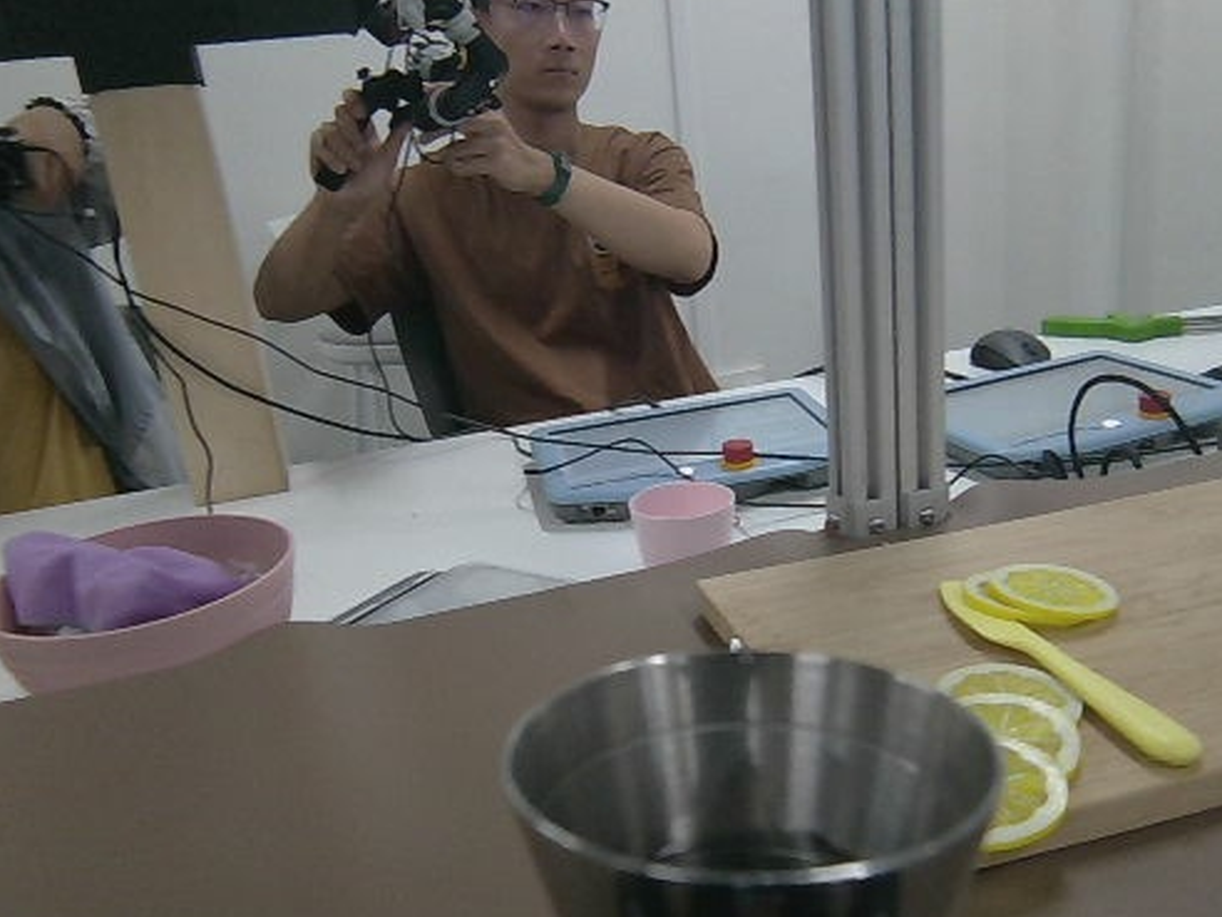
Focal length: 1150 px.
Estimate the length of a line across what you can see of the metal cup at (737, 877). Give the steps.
Physical span ≈ 5.8 cm
Opposite edges: (537, 877), (969, 877)
Span in pixels = 969 − 537 = 432 px
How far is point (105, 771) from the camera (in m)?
0.51
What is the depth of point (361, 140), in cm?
118.9
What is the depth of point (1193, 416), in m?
1.04
